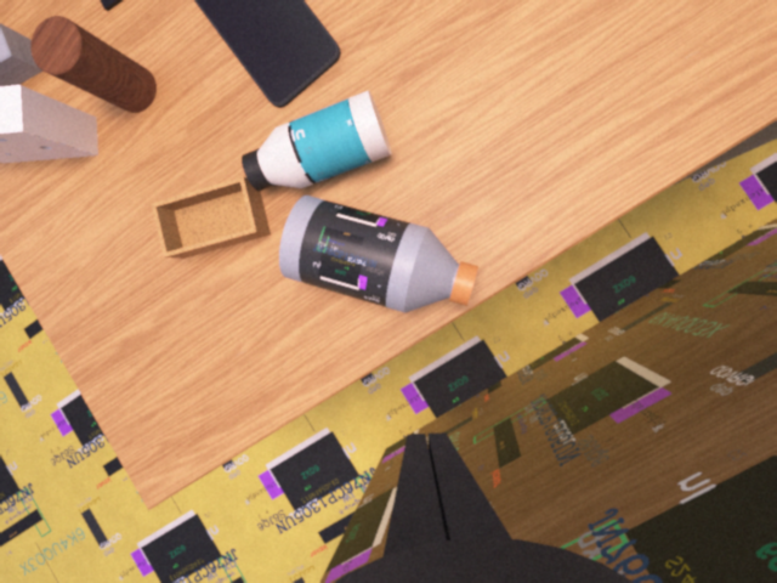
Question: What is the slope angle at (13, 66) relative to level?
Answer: 90 deg.

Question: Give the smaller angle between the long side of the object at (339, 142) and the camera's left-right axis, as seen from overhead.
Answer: 18 deg.

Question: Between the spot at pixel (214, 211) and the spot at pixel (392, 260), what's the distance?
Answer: 18 cm.

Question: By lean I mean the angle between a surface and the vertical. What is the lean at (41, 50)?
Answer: 90 deg.

